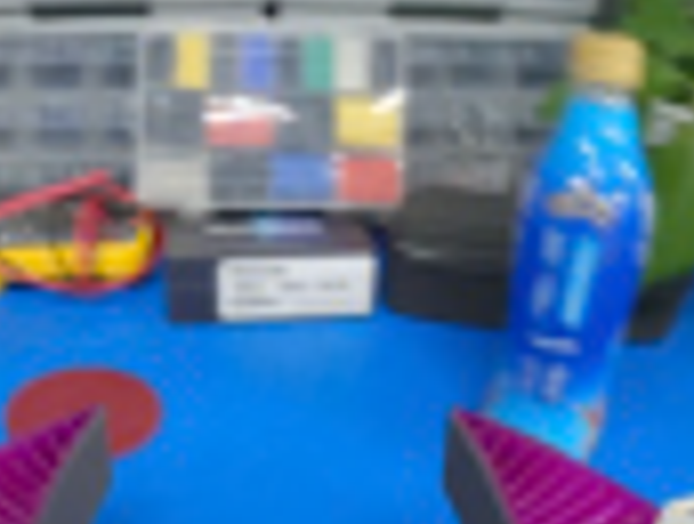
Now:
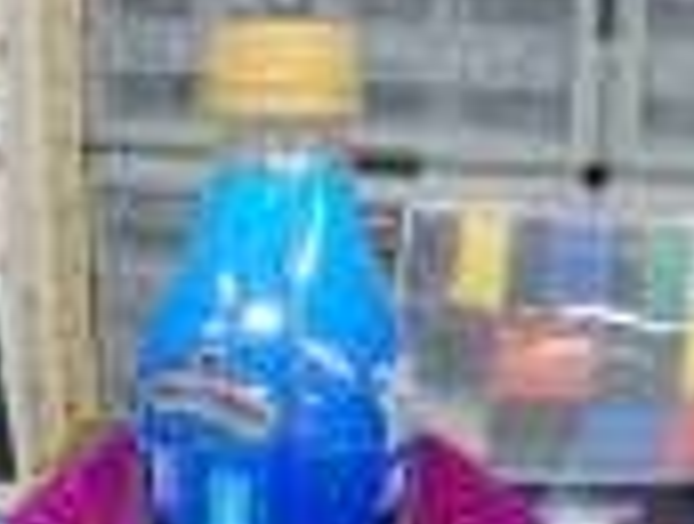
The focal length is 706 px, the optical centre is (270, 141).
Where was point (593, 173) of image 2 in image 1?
[268, 6]
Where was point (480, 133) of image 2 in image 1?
out of view
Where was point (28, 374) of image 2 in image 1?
out of view
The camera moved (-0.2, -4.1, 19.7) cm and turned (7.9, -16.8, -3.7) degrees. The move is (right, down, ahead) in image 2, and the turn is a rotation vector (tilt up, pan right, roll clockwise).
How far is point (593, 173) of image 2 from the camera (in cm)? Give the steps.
In image 1: (268, 6)
Lens distortion: too large to triangulate
Depth by eye ≈ 33.2 cm
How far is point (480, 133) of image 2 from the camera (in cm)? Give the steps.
In image 1: out of view, so can't triangulate
Depth by eye ≈ 34.2 cm
